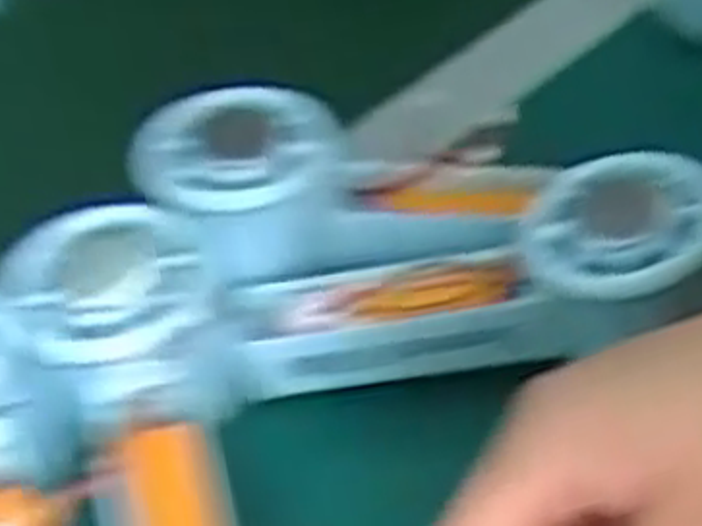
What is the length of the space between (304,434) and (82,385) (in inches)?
2.89

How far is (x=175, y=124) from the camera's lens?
0.44 metres

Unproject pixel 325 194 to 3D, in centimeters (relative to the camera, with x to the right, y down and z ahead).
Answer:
(-0.7, -2.1, 42.5)

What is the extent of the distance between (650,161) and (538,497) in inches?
5.42

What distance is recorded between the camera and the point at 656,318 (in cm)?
36.6

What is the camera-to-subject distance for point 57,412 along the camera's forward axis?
1.278 ft

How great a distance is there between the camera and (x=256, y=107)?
1.448ft

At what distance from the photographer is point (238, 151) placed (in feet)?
1.42

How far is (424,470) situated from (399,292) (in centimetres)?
5.8

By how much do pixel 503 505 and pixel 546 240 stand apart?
0.11 metres

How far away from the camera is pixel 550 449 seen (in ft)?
0.95

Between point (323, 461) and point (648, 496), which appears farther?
point (323, 461)

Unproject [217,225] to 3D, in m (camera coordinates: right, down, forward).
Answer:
(-0.039, -0.011, 0.414)

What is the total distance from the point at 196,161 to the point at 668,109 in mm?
198

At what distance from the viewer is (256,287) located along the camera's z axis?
16.69 inches

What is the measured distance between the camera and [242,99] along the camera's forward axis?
0.44m

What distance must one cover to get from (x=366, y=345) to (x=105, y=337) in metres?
0.07

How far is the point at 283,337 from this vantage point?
1.334 feet

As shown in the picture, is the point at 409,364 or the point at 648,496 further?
the point at 409,364

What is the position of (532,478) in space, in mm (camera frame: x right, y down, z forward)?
(40, 48, 291)
